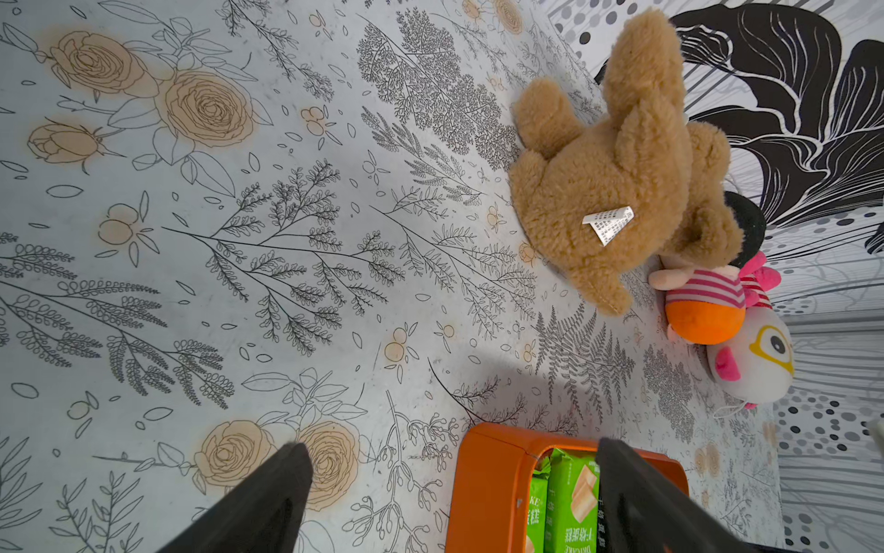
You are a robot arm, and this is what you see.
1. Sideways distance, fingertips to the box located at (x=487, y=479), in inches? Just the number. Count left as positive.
-0.9
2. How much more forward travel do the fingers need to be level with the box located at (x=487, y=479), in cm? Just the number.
5.0
